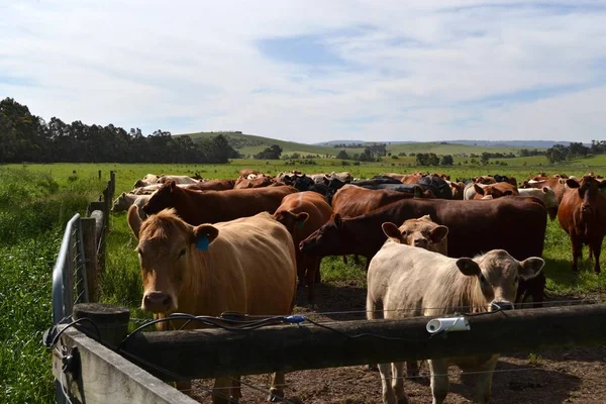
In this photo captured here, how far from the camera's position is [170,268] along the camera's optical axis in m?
4.37

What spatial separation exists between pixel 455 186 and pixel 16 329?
19.0 metres

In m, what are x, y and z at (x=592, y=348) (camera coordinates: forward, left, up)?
(7.63, -3.81, -1.93)

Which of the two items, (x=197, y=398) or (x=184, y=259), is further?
(x=197, y=398)

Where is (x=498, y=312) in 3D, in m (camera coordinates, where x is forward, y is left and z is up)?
(3.11, -1.05, -0.59)

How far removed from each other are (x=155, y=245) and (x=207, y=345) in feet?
6.15

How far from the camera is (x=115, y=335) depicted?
8.32ft

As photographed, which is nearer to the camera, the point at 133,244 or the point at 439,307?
the point at 439,307

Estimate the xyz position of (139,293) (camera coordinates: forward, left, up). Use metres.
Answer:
(8.12, 2.28, -1.28)

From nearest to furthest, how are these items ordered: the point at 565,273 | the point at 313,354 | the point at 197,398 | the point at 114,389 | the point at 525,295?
the point at 114,389 < the point at 313,354 < the point at 197,398 < the point at 525,295 < the point at 565,273

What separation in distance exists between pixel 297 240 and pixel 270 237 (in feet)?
17.9

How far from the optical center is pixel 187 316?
8.64ft

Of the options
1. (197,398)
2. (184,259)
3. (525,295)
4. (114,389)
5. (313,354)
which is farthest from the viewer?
(525,295)

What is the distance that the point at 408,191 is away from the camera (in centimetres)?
1717

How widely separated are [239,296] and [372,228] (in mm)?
5796

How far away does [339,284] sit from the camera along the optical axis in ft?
38.5

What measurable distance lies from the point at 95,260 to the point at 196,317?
13.1 feet

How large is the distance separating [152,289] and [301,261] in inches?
299

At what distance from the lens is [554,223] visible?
63.7ft

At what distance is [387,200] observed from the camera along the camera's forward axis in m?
13.5

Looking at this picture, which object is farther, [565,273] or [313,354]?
[565,273]

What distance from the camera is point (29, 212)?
14.3 m

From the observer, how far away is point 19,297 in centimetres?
659
